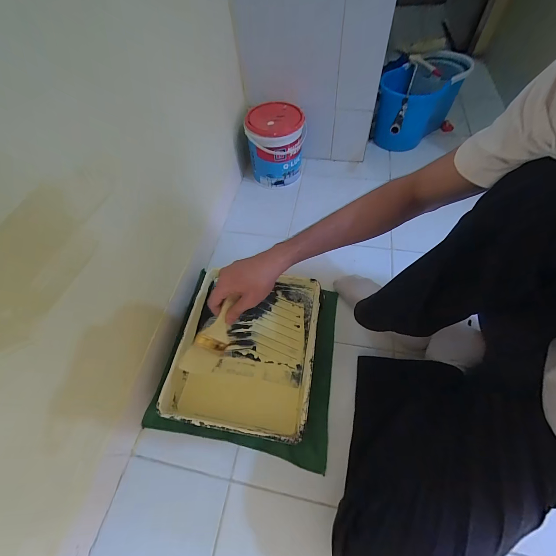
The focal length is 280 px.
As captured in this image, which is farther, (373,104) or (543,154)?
(373,104)

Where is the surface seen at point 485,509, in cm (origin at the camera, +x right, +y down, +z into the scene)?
(28.2, 31.4, 37.4)

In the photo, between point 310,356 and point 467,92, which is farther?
point 467,92

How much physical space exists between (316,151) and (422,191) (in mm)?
669

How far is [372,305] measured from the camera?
0.482 metres

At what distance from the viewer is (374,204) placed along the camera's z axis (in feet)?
1.349

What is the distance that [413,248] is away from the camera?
76.6 centimetres

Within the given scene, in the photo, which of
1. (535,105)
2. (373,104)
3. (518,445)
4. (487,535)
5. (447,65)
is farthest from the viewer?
(373,104)

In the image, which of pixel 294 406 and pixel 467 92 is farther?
pixel 467 92

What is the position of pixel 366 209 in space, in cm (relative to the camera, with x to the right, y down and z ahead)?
(13.3, -10.2, 41.2)

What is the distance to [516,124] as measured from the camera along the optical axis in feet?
0.824

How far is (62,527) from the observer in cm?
45.1

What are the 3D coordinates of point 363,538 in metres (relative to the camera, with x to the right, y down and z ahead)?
(0.114, 0.347, 0.367)

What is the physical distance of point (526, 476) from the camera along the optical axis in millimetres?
395

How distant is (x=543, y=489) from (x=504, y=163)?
1.593 feet

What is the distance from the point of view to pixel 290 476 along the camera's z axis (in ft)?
1.671

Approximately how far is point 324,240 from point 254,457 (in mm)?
431

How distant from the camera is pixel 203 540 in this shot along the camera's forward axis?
0.482 meters

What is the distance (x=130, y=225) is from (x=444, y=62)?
1175mm

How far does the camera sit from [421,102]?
85.7 centimetres

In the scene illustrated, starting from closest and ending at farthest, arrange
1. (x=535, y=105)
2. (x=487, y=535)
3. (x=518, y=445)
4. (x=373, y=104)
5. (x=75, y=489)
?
1. (x=535, y=105)
2. (x=487, y=535)
3. (x=518, y=445)
4. (x=75, y=489)
5. (x=373, y=104)

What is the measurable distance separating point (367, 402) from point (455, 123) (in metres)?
1.127

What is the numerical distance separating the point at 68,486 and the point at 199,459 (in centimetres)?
21.9
